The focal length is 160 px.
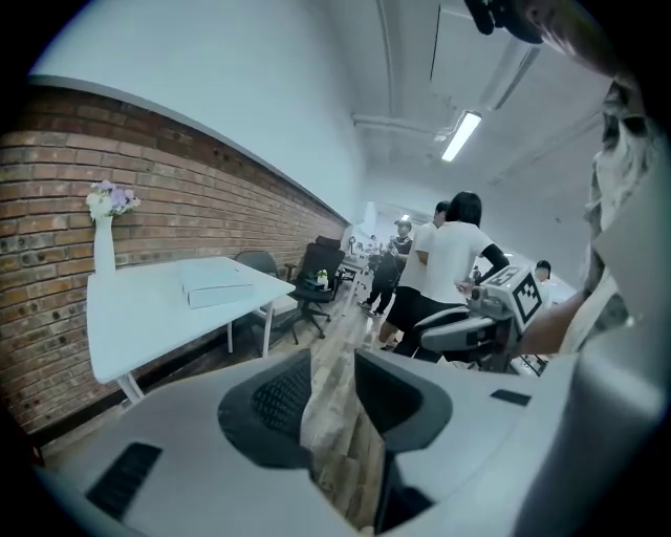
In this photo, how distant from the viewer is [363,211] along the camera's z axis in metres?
3.911

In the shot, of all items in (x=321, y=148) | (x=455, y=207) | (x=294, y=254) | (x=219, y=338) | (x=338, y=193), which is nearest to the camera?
(x=455, y=207)

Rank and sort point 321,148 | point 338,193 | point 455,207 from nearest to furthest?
point 455,207 < point 321,148 < point 338,193

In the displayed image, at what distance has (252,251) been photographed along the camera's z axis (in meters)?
1.203

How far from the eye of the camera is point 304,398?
96 mm

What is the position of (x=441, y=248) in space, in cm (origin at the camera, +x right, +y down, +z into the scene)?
(63.4, -13.2, 83.8)

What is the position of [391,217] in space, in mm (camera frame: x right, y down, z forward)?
(1534, -1437, 4079)

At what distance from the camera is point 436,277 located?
874 millimetres

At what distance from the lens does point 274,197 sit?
1296 millimetres

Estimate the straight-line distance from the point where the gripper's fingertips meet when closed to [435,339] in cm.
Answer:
14.4

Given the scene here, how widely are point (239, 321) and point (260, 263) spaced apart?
0.580m

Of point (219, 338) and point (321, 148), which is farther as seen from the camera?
point (321, 148)

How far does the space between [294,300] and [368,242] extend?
351.8 centimetres

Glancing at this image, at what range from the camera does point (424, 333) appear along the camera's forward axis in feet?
0.624

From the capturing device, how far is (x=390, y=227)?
4153 millimetres

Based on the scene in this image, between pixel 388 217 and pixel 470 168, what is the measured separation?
7.826 feet

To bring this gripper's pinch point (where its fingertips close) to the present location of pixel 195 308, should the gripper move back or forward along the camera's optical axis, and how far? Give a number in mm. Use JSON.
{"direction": "forward", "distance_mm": 293}

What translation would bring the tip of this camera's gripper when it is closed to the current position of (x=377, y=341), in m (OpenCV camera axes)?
(0.551, 0.882, 1.835)

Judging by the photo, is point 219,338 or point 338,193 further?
point 338,193

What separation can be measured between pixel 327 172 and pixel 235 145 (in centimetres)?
129.3

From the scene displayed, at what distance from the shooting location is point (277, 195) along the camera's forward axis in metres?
1.324

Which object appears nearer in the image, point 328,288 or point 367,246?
point 328,288

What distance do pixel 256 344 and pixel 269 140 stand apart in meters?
1.656

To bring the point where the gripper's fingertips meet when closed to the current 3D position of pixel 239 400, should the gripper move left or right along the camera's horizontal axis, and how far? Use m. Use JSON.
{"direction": "left", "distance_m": 0.048}

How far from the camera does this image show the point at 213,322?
0.383 m

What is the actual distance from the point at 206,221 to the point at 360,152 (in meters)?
3.047

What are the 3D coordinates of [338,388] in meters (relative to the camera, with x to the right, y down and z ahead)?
(0.023, 0.961, 1.114)
